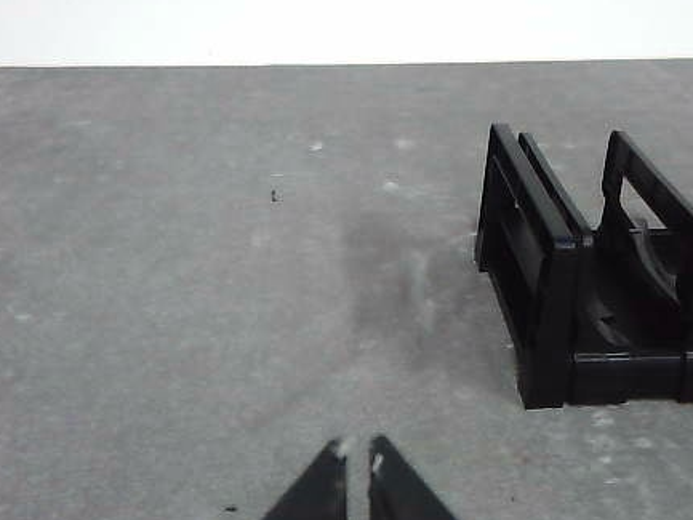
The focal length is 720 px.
Q: Check the photo: how much farther is the surface at (135,32) than the surface at (383,367)? (in m) Digits only.
A: 0.371
Q: So is the table at (125,319) further from the camera than 0.2 metres, would you say? (Y/N)
A: Y
Q: From the camera's point of view, which is nearer: the surface at (252,253) or the surface at (512,284)?
A: surface at (512,284)
Q: Find the depth of the surface at (676,304). (in m) Digits only.
A: 0.307
Q: Is the surface at (124,309) at a shallower depth than the surface at (352,407)? (Y/N)
A: N
Q: what is distance between the surface at (135,32) and the surface at (383,367)
(in m) Digits only.
A: 0.500
Q: What's the 3D distance the surface at (676,304) to the table at (125,319)? (in m) Digits only.
A: 0.251
